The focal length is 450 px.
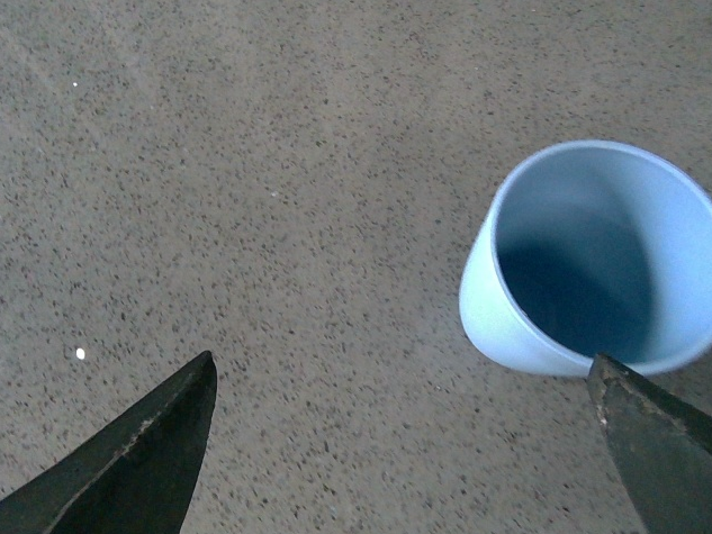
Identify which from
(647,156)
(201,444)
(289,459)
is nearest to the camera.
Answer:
(201,444)

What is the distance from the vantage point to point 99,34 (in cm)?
31.6

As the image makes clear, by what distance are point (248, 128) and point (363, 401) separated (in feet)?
0.591

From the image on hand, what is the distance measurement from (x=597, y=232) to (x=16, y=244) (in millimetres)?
307

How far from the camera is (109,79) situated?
30.1 cm

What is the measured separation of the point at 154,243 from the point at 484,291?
0.191 meters

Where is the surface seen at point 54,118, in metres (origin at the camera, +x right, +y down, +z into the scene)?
(-0.196, -0.096, 0.290)

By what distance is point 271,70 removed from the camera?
0.300 m

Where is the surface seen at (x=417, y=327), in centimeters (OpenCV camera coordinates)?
(3.3, 3.2, 23.6)

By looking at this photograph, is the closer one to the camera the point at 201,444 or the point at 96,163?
the point at 201,444

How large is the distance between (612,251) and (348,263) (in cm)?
12.8

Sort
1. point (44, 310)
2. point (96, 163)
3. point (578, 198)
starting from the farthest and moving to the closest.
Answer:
point (96, 163), point (44, 310), point (578, 198)

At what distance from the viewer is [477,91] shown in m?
0.290

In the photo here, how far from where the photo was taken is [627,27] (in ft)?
1.009

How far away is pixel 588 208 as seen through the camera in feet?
0.586

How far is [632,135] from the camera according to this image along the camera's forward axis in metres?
0.276

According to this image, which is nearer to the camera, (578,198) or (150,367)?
(578,198)

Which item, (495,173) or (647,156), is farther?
(495,173)

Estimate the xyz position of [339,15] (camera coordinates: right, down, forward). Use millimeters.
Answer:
(-12, -177, 317)

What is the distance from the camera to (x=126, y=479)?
0.067 metres

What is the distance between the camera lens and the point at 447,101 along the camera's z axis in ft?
0.944

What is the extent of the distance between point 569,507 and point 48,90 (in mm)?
394

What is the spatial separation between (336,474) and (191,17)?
316mm
